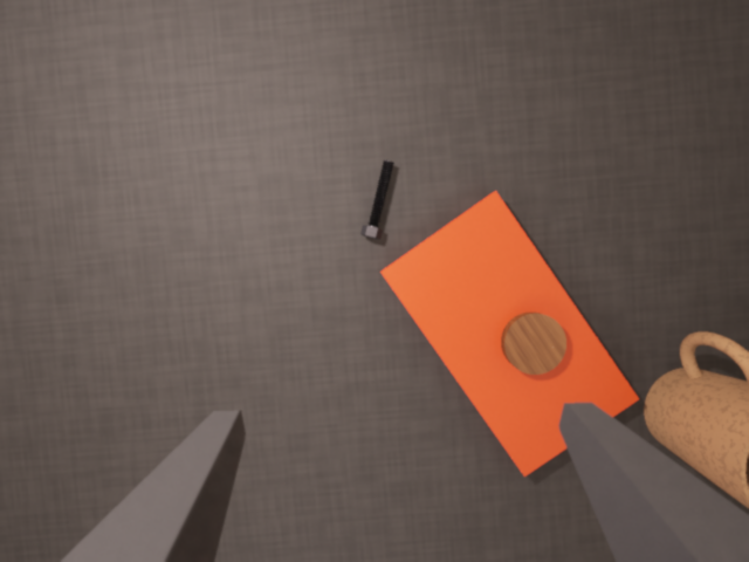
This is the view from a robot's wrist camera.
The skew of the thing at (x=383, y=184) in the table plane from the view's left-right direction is 76 degrees.
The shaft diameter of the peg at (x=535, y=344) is 51 mm.
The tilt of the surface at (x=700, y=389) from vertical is 3 degrees.
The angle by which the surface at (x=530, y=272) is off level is 0 degrees.
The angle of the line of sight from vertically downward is 3 degrees.
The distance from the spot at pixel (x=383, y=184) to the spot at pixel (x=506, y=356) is 177 mm.
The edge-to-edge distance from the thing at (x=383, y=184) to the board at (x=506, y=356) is 23 mm.
